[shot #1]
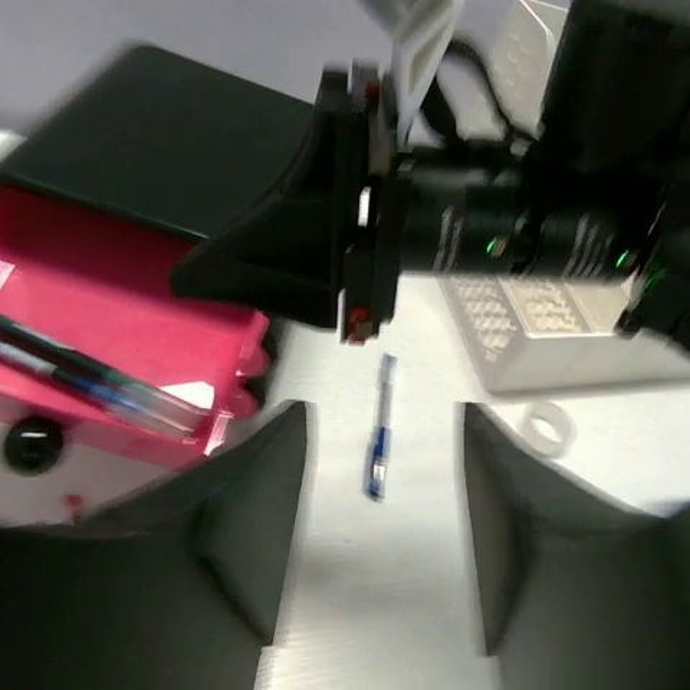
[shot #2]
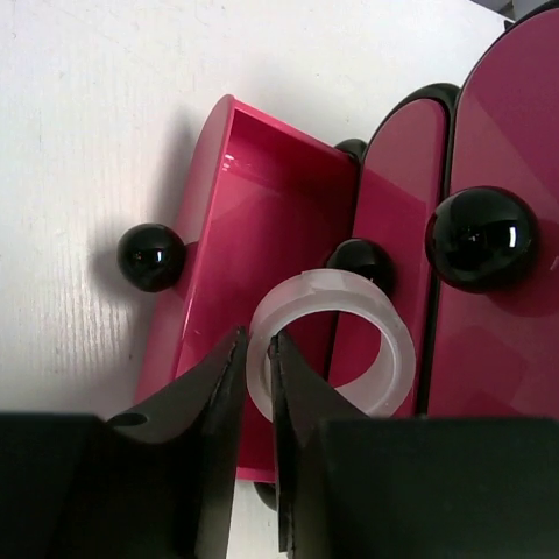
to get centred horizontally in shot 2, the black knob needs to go left.
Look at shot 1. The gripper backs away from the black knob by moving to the right.
